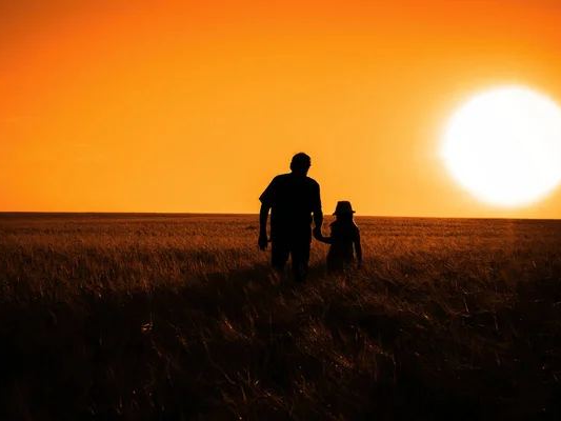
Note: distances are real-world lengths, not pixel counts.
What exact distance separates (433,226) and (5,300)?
152 ft

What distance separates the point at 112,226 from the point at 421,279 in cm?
3624

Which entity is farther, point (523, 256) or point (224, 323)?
point (523, 256)

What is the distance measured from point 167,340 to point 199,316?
3.02 ft

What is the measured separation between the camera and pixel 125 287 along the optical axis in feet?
23.9

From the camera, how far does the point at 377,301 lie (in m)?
6.06

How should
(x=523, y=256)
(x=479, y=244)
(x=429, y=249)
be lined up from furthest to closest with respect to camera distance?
1. (x=479, y=244)
2. (x=429, y=249)
3. (x=523, y=256)

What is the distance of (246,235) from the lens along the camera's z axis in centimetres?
2701

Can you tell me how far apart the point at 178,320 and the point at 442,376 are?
2907 mm

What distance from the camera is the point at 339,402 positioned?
3.48 meters

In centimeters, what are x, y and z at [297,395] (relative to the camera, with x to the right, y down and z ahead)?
(11, 125, 360)

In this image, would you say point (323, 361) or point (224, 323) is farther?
point (224, 323)

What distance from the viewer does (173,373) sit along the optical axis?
412 centimetres

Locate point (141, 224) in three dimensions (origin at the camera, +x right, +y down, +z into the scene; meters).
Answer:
(-11.83, 1.21, 45.24)

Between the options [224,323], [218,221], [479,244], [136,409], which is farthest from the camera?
[218,221]

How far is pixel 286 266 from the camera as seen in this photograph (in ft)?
31.3

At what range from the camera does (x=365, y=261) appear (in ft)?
34.0

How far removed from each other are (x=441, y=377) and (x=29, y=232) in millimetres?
30623

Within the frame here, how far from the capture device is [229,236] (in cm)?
2560

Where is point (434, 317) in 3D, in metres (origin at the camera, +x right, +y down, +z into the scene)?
(1.58, 1.10, 5.53)

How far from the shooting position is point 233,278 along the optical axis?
8.33 m

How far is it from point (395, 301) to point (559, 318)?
5.49 ft
